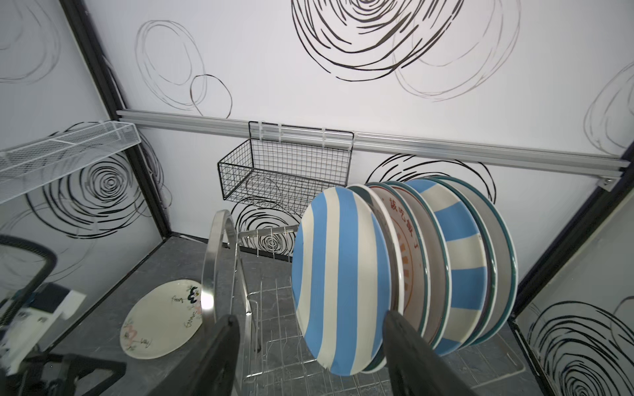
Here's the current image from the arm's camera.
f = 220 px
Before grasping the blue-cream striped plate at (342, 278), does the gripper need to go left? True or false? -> false
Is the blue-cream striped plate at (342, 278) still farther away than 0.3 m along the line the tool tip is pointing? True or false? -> false
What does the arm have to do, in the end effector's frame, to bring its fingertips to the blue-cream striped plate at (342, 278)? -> 0.041 m right; 0.110 m down; 0.130 m forward
